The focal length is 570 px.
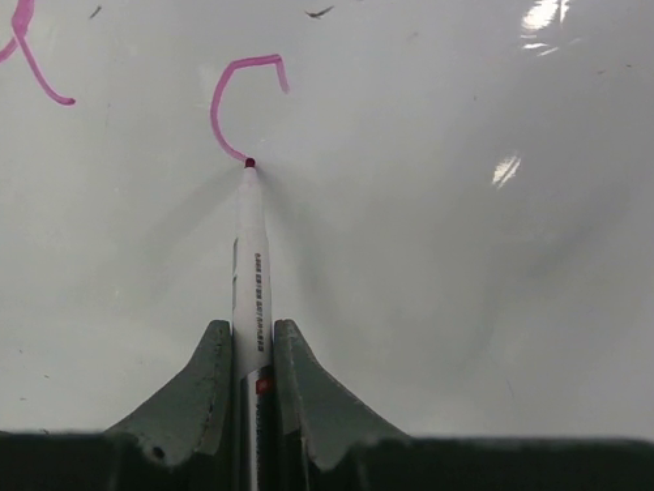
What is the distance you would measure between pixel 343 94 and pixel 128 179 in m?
0.08

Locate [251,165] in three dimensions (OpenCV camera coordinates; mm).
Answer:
(-26, -27, 187)

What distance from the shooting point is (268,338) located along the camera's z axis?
4.93 inches

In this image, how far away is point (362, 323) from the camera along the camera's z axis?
22.4 centimetres

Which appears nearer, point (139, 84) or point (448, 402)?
point (139, 84)

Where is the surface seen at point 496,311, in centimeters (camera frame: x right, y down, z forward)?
(6.2, 2.4, 21.4)

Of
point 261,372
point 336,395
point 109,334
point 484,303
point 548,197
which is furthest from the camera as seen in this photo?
point 109,334

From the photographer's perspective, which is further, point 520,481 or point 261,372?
point 261,372

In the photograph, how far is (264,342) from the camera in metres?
0.12

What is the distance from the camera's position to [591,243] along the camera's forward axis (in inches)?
7.64

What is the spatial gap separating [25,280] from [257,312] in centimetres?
14.8

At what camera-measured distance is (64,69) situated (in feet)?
0.57

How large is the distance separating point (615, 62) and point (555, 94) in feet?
0.05

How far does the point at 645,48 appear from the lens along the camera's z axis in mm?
159

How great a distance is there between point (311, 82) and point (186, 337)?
125 mm

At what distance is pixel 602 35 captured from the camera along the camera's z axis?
0.518 feet

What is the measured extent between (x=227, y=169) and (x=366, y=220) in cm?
5.0

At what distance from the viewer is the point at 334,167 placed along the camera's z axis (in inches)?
7.32

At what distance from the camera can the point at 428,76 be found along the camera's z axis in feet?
0.55

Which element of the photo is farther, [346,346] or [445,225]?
[346,346]

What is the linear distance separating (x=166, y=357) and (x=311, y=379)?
6.44 inches

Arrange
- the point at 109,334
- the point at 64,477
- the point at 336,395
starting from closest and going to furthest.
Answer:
the point at 64,477 → the point at 336,395 → the point at 109,334

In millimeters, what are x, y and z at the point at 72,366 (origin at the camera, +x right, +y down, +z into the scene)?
(-122, 58, 257)
